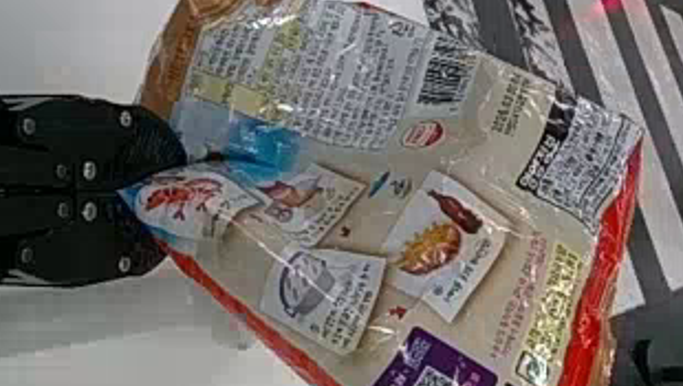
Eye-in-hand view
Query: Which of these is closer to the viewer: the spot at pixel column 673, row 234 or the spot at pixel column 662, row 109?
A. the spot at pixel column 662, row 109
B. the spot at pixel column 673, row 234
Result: B
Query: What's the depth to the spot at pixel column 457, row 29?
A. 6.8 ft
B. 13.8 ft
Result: A
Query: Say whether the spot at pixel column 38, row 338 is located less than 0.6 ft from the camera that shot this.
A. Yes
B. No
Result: B
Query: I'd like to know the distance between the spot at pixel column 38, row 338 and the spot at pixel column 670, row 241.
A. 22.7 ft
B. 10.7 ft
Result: B
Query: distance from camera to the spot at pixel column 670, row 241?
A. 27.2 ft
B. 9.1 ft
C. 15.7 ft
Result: B
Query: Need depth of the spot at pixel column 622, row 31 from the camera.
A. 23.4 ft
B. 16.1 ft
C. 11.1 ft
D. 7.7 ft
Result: C
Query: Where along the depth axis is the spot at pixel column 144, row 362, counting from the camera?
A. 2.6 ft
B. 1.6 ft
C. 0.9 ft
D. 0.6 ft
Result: C
